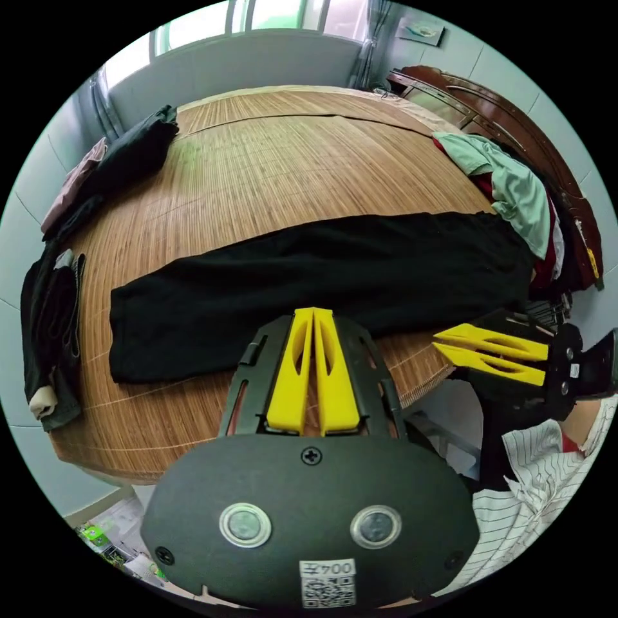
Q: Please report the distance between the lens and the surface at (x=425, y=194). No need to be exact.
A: 32 cm
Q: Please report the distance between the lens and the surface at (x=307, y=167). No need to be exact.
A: 29 cm
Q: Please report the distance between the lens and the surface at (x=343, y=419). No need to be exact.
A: 6 cm
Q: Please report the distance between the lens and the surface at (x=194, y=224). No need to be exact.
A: 23 cm
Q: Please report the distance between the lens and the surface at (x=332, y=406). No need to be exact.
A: 7 cm
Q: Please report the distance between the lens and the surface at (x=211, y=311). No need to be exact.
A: 19 cm
